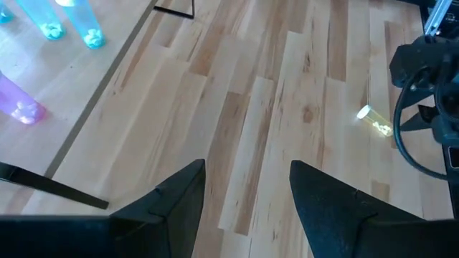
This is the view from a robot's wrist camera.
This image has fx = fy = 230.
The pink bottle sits 22.1 centimeters from the gripper's fingertips.
